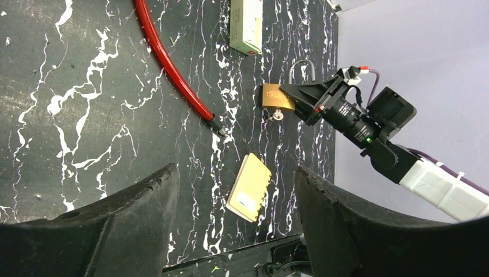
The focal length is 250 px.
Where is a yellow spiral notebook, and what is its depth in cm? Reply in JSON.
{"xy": [247, 195], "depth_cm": 44.9}
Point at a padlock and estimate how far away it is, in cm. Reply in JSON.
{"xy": [275, 100], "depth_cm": 49.8}
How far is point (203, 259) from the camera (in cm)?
38.7
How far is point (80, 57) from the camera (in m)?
0.263
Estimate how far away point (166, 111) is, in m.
0.341
